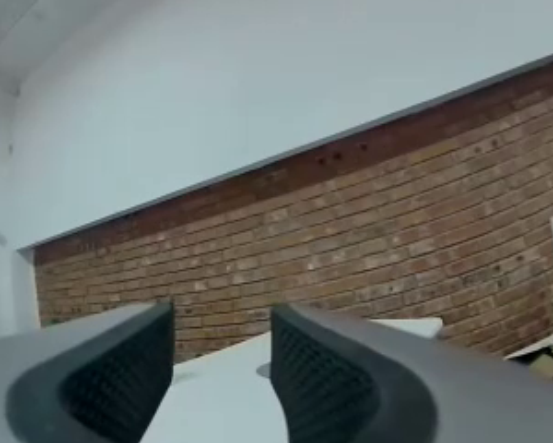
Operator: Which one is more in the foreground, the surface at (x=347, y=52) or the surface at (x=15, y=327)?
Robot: The surface at (x=347, y=52) is the nearer one.
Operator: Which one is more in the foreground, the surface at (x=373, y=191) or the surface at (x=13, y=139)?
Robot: The surface at (x=373, y=191) is the nearer one.
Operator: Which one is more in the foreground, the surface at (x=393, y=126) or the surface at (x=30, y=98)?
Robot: The surface at (x=393, y=126) is the nearer one.
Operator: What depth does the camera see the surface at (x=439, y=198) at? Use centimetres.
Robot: The camera is 108.4 centimetres from the surface at (x=439, y=198).
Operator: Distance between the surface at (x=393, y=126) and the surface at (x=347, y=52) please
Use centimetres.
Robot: They're about 37.3 centimetres apart.
